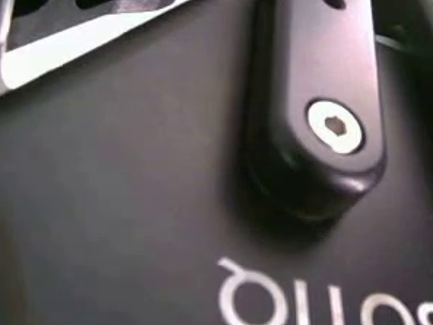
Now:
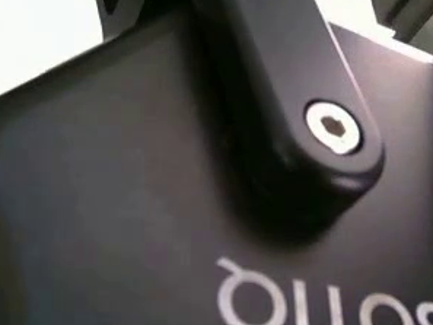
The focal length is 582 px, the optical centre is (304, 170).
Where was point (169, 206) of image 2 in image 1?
moved
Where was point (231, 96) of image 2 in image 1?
moved
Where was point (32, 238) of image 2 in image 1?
on the gripper
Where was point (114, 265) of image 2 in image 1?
on the gripper
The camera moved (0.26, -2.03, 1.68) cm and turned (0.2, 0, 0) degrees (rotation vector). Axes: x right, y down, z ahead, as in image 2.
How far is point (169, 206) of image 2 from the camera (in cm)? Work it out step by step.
Same point in image 1: it moved, so can't triangulate
Depth by eye ≈ 6.8 cm
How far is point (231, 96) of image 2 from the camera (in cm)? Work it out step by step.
Same point in image 1: it moved, so can't triangulate
Depth by eye ≈ 7.9 cm
